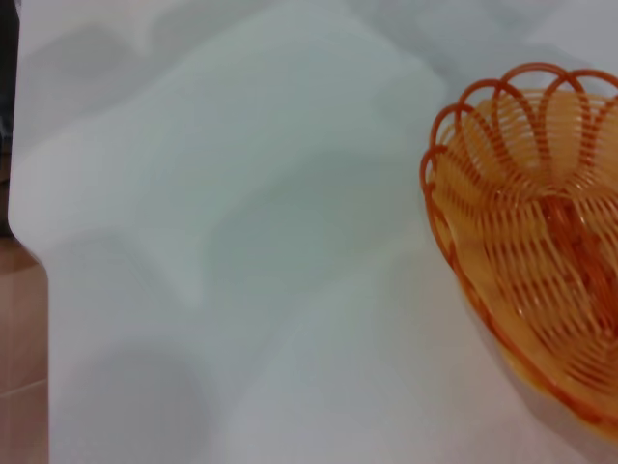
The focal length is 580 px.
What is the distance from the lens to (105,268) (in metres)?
0.328

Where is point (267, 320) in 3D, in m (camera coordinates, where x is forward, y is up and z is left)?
(0.294, -0.044, 0.024)

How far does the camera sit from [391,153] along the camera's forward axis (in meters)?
0.361

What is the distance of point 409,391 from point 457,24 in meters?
0.293

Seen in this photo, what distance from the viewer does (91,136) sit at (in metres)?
0.402

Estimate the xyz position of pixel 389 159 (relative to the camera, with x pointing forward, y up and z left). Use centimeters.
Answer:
(35.8, 4.5, -4.5)

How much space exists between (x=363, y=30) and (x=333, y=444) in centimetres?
31.4

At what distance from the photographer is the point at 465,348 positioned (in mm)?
273

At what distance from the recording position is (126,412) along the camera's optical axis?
0.272 metres

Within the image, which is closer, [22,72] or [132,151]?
[132,151]

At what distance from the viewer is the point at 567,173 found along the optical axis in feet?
0.975

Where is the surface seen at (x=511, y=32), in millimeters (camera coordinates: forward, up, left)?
(424, 144, -140)

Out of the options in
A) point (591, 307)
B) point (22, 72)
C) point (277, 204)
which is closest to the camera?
point (591, 307)

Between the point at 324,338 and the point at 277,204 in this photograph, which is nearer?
the point at 324,338

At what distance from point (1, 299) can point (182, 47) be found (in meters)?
1.042

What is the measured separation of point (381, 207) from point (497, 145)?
0.235ft

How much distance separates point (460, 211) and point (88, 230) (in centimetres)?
21.4

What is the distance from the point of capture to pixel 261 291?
30.6cm

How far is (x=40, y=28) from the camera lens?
0.499 m

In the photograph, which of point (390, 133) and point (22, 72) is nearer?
point (390, 133)

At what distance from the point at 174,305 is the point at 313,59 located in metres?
0.219

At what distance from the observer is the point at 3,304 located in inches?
49.84

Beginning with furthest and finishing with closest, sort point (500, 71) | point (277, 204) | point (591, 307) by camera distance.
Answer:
point (500, 71) → point (277, 204) → point (591, 307)
